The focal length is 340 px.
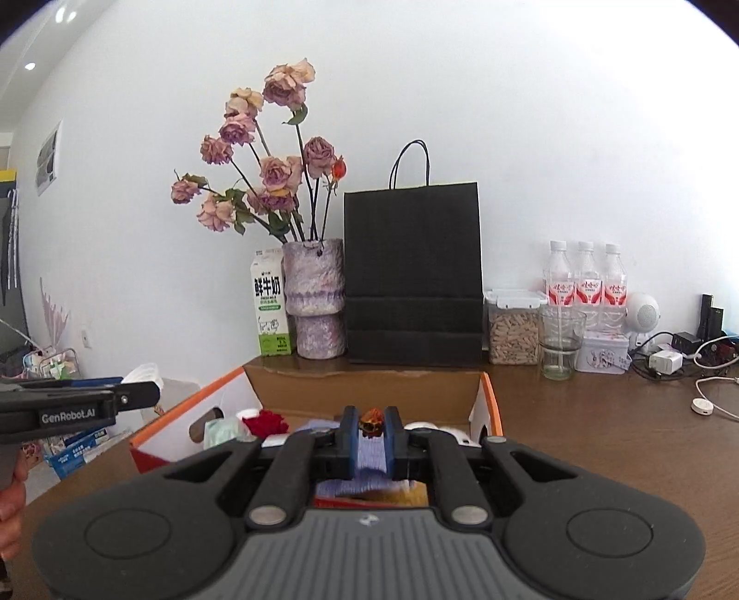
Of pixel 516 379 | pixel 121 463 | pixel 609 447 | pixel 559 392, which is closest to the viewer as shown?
pixel 609 447

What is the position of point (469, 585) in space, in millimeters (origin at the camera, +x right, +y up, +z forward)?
(14, -36, 38)

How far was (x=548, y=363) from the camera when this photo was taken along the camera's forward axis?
528 millimetres

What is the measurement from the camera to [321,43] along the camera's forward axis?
61.1 cm

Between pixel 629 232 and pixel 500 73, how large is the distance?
42.9cm

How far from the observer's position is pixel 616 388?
444 mm

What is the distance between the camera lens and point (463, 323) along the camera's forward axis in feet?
1.93

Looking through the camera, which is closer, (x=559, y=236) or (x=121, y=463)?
(x=121, y=463)

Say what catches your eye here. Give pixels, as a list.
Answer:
- purple knit cloth (370, 455)

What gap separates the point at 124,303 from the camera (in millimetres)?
1036

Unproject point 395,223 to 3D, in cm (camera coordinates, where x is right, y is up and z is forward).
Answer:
(4.5, 19.7, 59.6)

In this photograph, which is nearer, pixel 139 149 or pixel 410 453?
pixel 410 453

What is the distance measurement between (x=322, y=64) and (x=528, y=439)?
867 mm

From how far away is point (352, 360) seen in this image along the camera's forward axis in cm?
67.4

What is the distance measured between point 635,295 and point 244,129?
79.6 cm

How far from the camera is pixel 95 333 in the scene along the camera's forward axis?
1160 mm

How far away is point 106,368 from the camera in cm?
119.1

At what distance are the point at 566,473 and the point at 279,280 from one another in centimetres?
69.9
